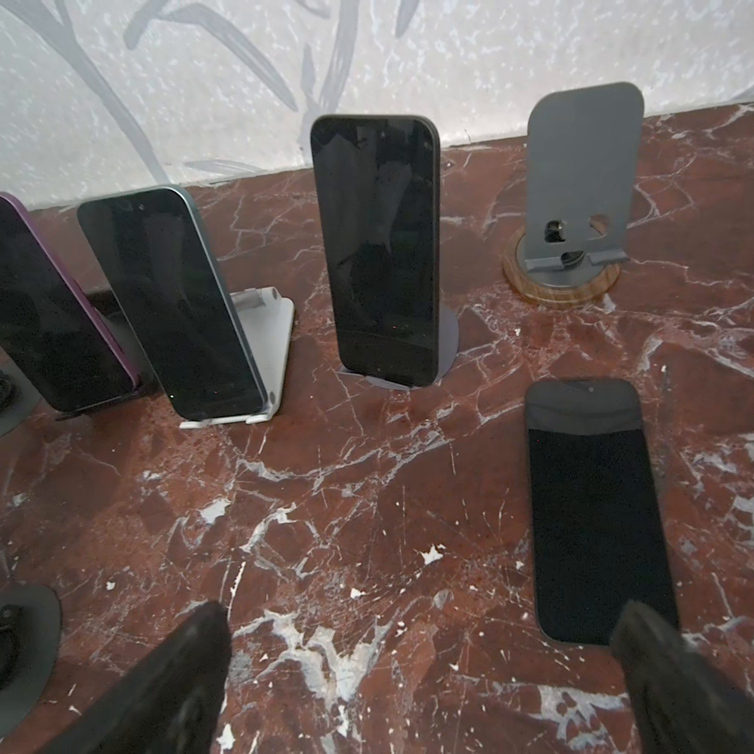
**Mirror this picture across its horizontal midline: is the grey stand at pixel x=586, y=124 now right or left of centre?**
right

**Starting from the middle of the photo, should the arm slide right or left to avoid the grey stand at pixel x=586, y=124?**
left

